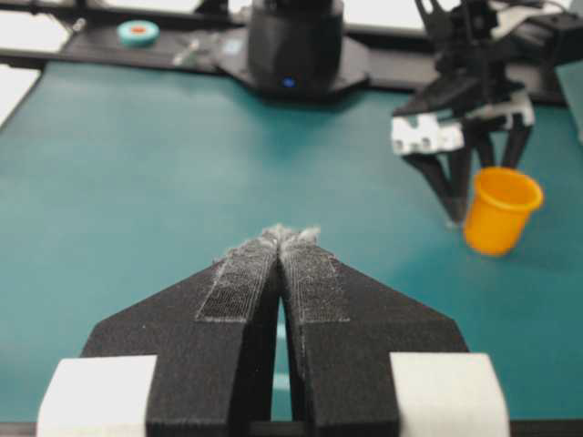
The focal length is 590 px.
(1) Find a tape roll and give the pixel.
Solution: (138, 34)
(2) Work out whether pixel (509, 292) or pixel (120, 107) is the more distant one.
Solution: Pixel (120, 107)
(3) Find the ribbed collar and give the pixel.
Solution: No ribbed collar visible
